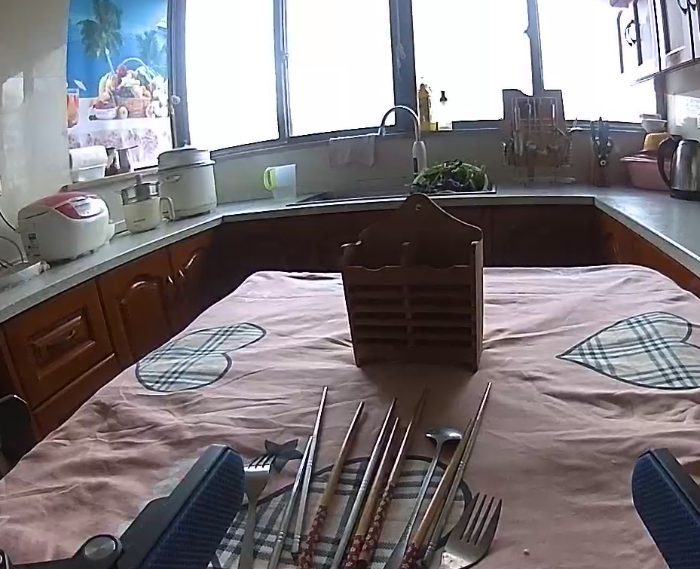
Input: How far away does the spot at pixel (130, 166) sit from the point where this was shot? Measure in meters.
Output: 2.119 m.
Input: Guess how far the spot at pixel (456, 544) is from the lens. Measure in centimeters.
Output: 25.5 cm.
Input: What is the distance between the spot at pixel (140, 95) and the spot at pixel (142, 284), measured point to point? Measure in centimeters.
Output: 140.3 cm.
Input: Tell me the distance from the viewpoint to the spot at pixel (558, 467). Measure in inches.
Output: 11.8 in.
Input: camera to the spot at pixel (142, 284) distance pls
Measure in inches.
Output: 55.2 in.
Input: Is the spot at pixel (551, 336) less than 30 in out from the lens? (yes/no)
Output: Yes.
